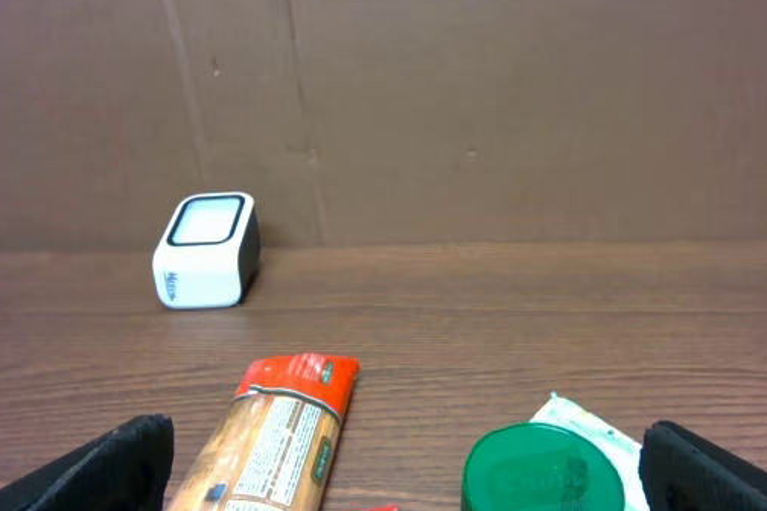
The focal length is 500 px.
gripper line to the long pasta pack at (250, 495), vertical (wrist cam): down: 0.150 m
range to the green lid at (541, 479) from gripper tips: 0.128 m
the long pasta pack at (250, 495) left or right of hand: left
